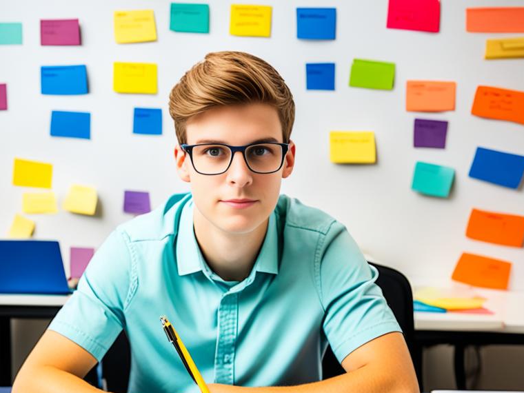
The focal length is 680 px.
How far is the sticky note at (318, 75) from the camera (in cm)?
241.0
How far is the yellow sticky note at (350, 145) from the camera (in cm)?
241.7
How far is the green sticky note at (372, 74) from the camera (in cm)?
238.9
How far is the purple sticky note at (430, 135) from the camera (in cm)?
239.8
